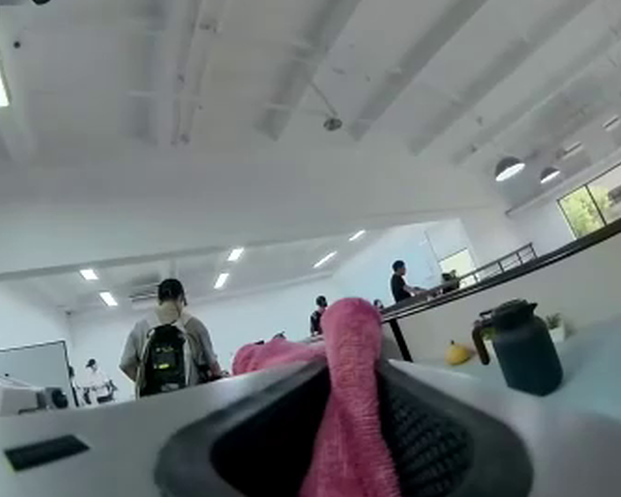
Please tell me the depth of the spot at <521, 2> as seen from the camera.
2.091 m

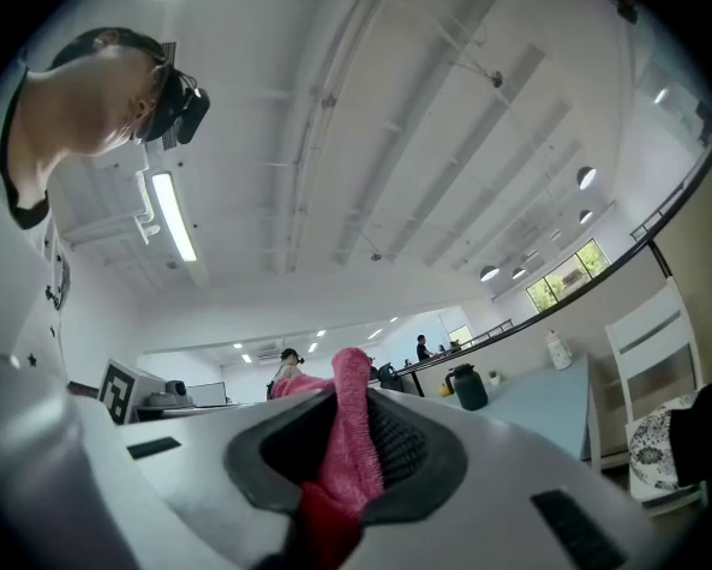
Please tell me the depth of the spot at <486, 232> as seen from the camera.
4.666 m

